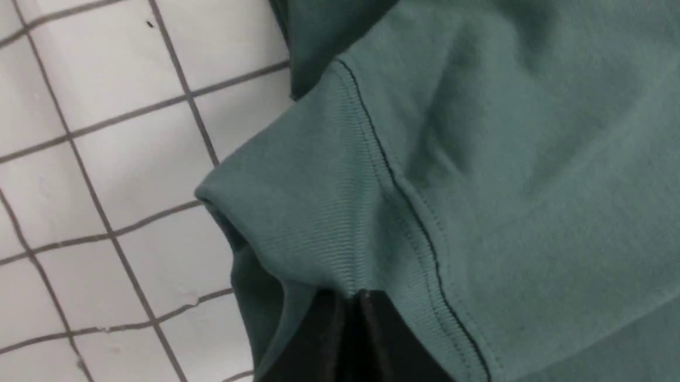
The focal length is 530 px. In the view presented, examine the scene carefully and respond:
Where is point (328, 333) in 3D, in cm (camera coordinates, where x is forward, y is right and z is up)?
(9.4, -0.2, -2.5)

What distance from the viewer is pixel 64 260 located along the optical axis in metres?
0.21

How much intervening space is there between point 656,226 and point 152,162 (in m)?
0.18

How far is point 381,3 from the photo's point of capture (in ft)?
0.58

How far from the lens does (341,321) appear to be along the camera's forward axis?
3.90 inches

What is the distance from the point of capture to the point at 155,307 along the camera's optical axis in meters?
0.21

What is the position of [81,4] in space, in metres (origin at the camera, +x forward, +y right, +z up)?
(0.183, -0.088, 0.064)

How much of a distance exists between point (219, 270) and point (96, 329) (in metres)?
0.06

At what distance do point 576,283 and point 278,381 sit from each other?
0.14 metres

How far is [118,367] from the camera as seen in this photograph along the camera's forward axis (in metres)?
0.22

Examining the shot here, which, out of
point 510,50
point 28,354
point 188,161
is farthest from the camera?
point 28,354

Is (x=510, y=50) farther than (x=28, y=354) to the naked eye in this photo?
No

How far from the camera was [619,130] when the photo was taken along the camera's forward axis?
176mm

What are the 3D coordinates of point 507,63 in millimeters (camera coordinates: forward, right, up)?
(171, 54, 41)

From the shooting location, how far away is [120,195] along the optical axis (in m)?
0.20

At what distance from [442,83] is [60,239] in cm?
15.9

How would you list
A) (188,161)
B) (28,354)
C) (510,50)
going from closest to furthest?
(510,50), (188,161), (28,354)

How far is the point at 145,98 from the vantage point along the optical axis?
193 mm

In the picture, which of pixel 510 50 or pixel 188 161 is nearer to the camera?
pixel 510 50

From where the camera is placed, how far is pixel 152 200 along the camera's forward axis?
201mm

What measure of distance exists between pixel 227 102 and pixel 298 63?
0.03 meters

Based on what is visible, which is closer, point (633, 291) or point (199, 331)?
point (633, 291)
